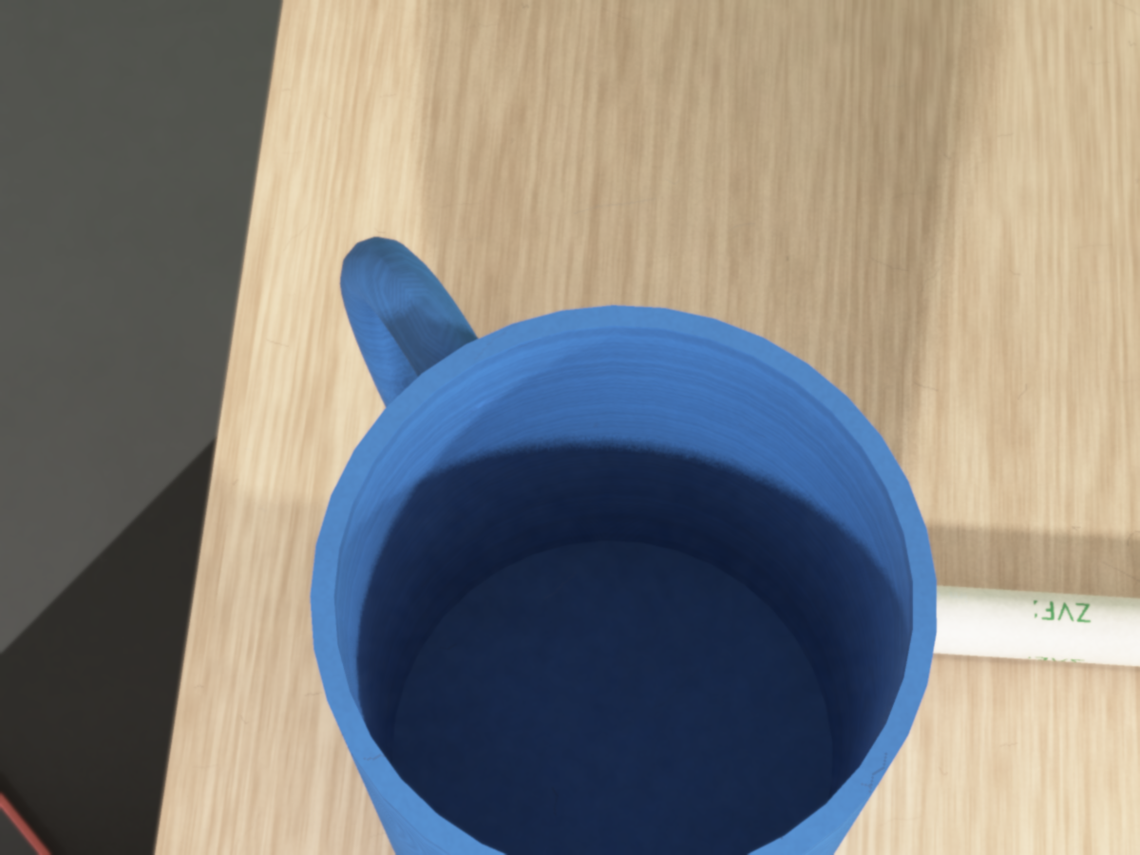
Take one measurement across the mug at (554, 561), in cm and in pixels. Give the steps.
Real size ≈ 7.8 cm
Edge pixels: (317, 539), (935, 597)
Size in the image = √((935 - 317)² + (597 - 539)²) = 621 px
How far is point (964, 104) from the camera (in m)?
0.388
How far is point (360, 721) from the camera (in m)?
0.251
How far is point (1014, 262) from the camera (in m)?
0.376
